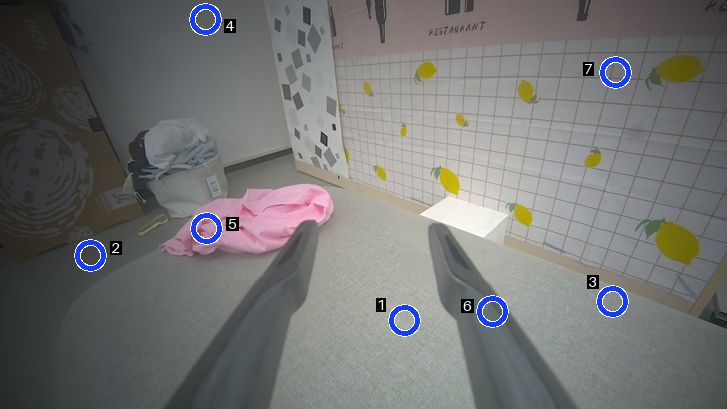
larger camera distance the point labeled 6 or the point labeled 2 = the point labeled 2
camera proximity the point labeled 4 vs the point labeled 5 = the point labeled 5
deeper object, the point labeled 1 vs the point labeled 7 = the point labeled 7
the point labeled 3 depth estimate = 291 mm
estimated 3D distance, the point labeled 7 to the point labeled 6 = 760 mm
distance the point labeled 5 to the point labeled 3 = 516 mm
